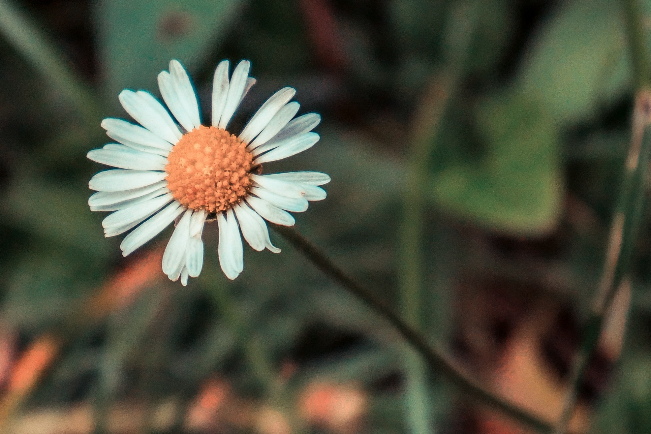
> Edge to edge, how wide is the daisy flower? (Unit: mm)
19 millimetres
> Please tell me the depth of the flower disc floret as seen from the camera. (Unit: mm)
98 millimetres
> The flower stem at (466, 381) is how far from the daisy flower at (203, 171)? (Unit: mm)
31 millimetres
